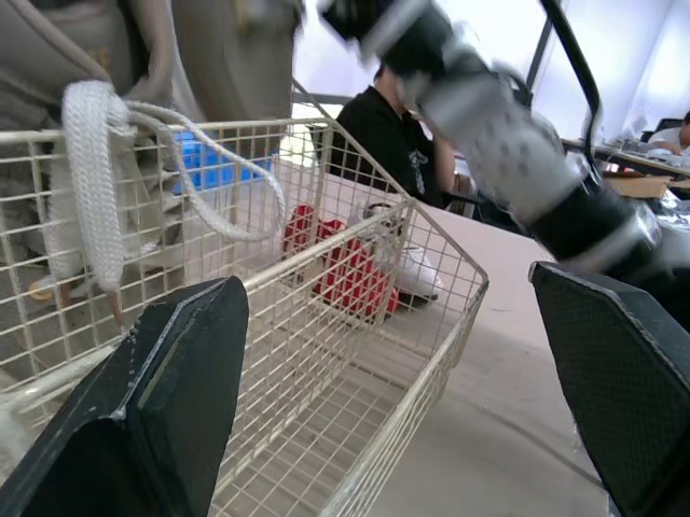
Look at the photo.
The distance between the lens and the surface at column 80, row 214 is 15.9 cm.
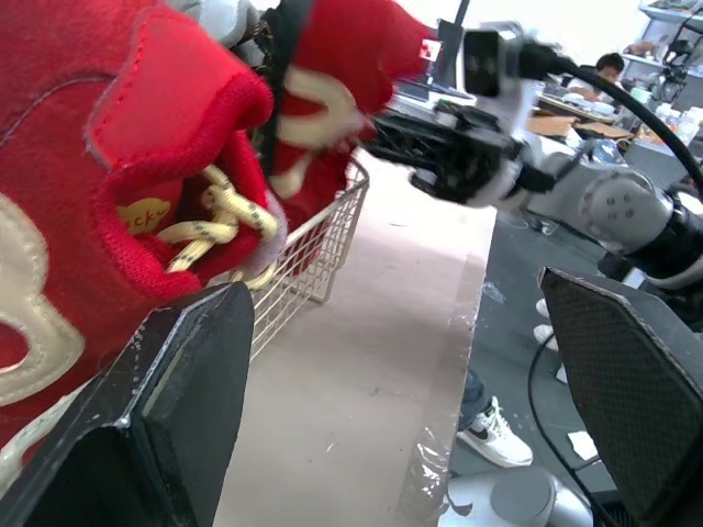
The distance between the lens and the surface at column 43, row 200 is 9.0 cm.
